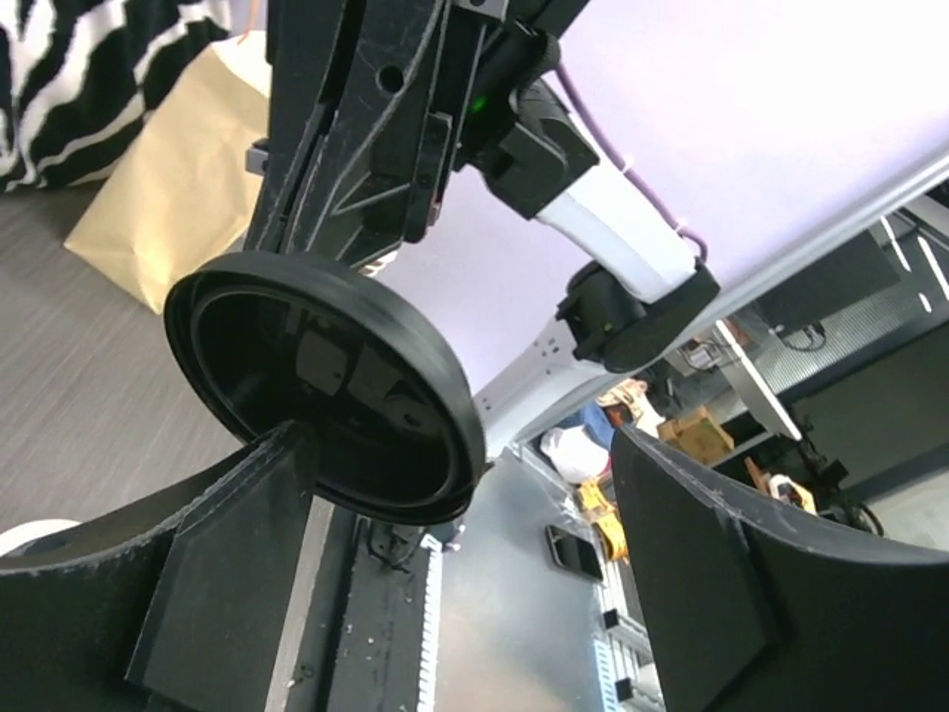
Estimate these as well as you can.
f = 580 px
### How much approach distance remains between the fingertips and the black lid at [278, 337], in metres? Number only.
0.022

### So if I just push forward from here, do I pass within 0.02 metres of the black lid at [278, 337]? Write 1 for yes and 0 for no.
0

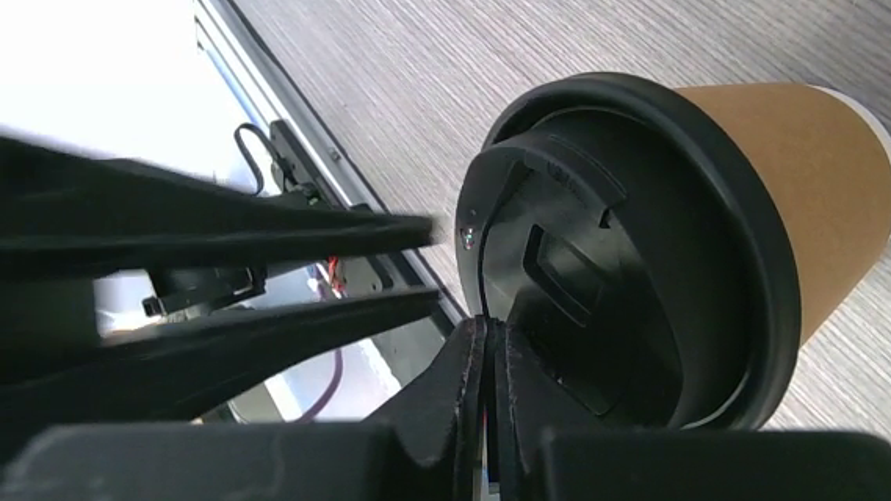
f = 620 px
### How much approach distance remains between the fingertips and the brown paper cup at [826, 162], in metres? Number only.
0.015

